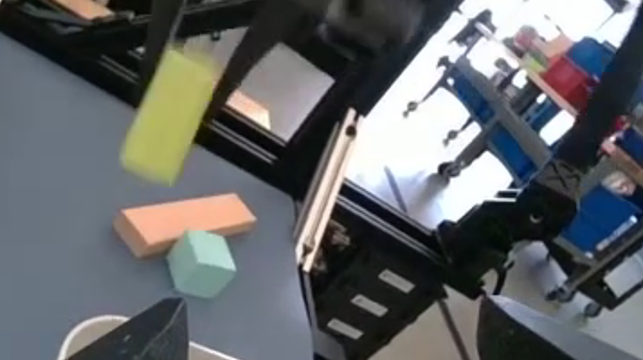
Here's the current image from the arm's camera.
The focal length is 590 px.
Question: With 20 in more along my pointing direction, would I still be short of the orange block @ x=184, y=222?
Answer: no

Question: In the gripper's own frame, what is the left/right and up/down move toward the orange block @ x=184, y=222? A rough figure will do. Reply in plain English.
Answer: Aligning the claw with the orange block @ x=184, y=222 in the tool frame takes 7 cm to the left and 8 cm down.

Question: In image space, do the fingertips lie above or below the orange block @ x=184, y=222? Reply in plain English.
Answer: In the picture, the fingertips are below the orange block @ x=184, y=222.

